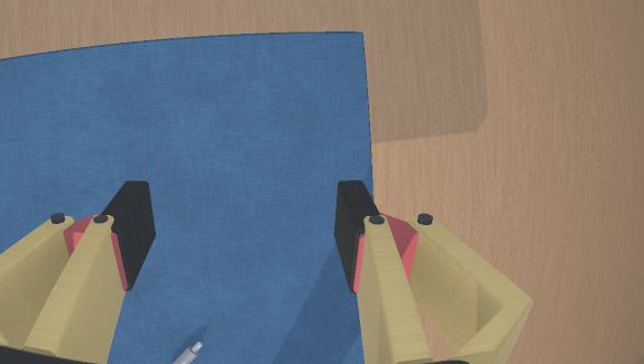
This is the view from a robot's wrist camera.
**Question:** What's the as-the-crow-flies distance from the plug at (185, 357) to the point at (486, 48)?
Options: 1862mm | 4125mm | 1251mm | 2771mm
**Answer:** 1251mm

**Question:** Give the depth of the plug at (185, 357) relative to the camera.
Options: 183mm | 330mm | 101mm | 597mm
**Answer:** 330mm

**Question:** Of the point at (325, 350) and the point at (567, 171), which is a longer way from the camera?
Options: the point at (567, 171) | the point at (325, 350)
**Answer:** the point at (567, 171)

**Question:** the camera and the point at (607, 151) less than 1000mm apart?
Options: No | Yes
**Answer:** No

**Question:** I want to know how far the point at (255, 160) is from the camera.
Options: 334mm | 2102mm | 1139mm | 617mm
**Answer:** 334mm

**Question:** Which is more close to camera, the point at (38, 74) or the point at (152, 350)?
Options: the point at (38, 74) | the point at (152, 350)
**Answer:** the point at (38, 74)

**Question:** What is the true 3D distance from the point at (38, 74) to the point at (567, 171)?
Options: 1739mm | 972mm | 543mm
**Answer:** 1739mm

